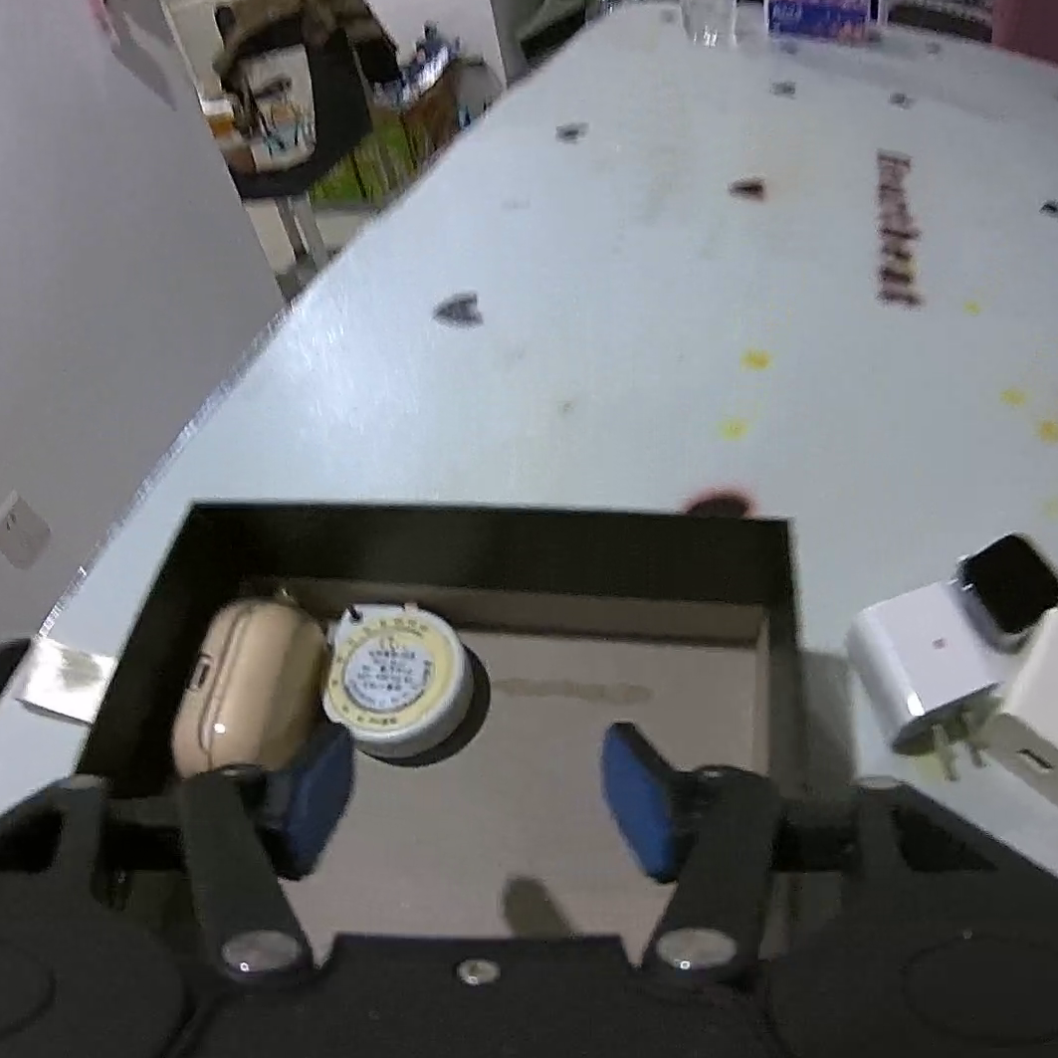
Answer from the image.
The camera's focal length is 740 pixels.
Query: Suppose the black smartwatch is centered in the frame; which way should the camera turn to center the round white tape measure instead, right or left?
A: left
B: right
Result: A
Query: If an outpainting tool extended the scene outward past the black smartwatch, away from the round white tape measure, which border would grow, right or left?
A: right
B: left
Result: A
